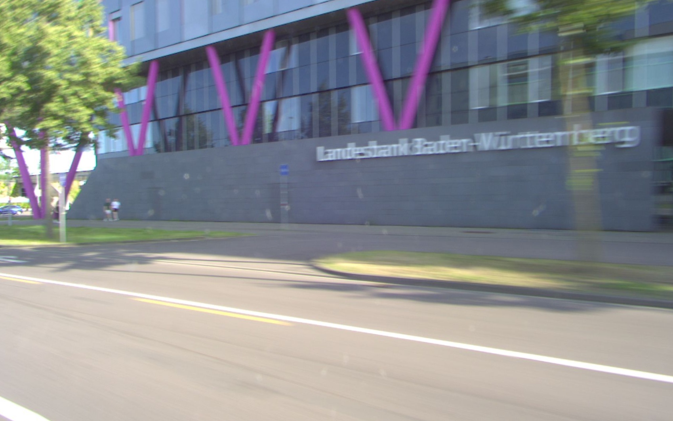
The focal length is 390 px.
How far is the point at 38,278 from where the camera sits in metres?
8.52

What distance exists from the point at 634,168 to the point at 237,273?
54.1 ft

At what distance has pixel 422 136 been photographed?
65.7 feet

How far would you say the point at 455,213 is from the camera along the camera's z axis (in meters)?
19.4

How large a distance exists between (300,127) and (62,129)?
13.1m

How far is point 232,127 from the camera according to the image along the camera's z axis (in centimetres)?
2597

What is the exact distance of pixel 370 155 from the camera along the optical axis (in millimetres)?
21367

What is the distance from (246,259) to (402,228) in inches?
405

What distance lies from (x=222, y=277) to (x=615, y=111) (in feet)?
55.9

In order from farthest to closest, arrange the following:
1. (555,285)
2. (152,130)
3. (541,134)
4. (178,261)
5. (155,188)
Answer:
(152,130)
(155,188)
(541,134)
(178,261)
(555,285)

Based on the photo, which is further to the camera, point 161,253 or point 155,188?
point 155,188

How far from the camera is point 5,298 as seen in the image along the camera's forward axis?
21.2 feet

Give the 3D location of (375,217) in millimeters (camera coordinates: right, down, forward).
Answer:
(2113, 376, 21326)

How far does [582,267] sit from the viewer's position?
8.32 meters

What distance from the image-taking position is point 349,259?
10.00 metres

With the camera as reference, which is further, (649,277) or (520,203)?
(520,203)

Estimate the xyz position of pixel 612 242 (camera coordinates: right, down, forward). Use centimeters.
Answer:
(933, 102, 1341)

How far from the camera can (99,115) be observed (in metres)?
17.2

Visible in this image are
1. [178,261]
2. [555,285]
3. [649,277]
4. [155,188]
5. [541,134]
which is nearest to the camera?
[555,285]

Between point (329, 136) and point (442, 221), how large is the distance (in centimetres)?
882

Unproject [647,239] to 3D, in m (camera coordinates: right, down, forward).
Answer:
(10.80, 0.96, 13.82)

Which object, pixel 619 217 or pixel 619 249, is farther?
pixel 619 217

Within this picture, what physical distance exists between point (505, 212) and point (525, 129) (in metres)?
3.72
